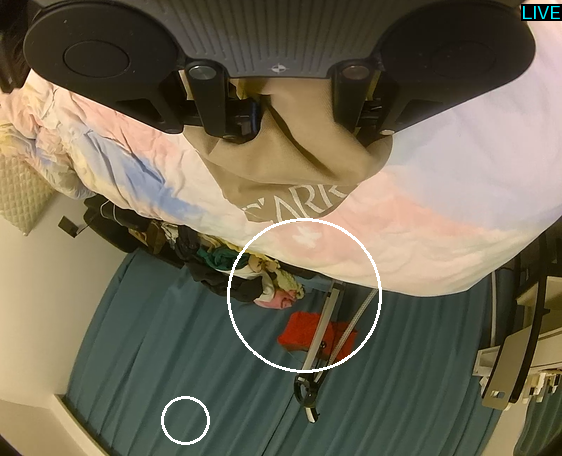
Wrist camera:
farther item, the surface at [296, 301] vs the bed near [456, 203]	The surface at [296, 301].
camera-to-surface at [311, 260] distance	57.9 cm.
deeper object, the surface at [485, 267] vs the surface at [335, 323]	The surface at [335, 323].
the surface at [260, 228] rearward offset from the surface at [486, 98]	43.0 cm.
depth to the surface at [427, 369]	112.8 cm.
